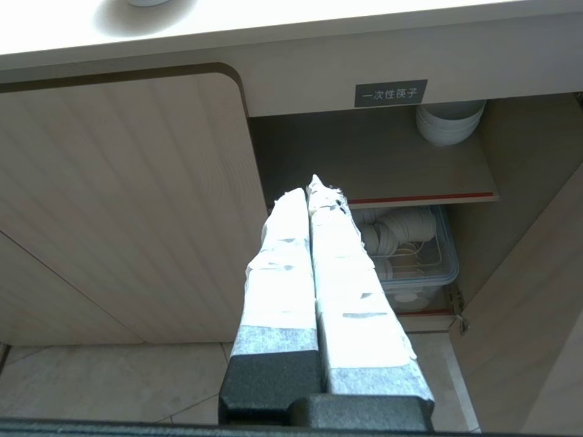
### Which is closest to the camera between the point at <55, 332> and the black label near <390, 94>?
The black label near <390, 94>.

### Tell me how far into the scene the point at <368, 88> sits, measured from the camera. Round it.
38 cm.

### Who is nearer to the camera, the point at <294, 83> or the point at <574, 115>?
The point at <294, 83>.

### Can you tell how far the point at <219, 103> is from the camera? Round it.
37 cm.

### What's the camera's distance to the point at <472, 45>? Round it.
33 cm.

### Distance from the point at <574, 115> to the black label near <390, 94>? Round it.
27 cm.

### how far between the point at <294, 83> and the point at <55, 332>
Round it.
96 cm.

